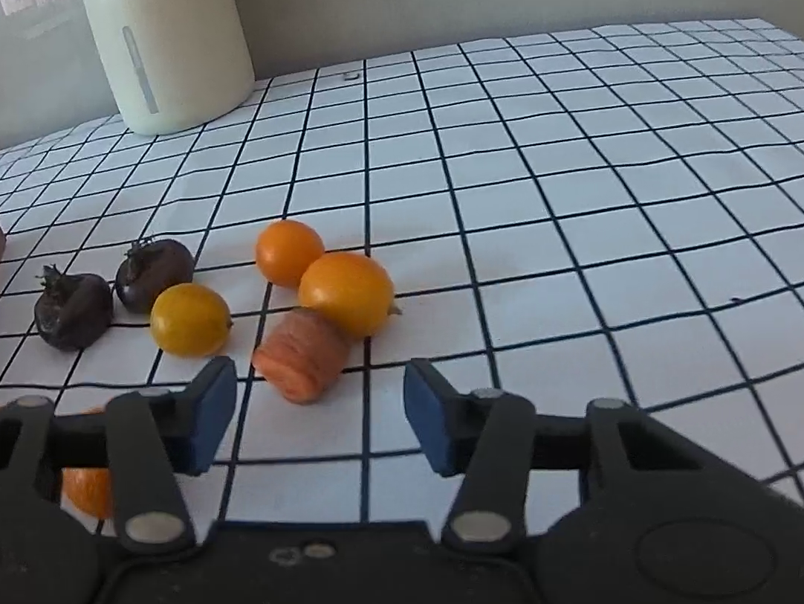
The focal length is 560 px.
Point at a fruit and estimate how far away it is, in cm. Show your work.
Position in the image: (191, 322)
Edge pixels: (191, 283), (191, 356)
Size in the image = 356 - 283 = 73 px
Actual size: about 3.0 cm
Depth = focal length * actual size / size in the image = 560 * 3.0 / 73 = 23.0 cm
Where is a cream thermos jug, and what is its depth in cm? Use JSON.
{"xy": [162, 13], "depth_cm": 40.9}
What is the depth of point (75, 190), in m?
0.418
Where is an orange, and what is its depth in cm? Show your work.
Position in the image: (290, 245)
Edge pixels: (265, 277), (306, 225)
Size in the image = sqrt((306 - 265)^2 + (277 - 225)^2) = 66 px
Actual size: about 2.9 cm
Depth = focal length * actual size / size in the image = 560 * 2.9 / 66 = 24.6 cm
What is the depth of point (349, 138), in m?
0.377
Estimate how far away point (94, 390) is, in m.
0.224
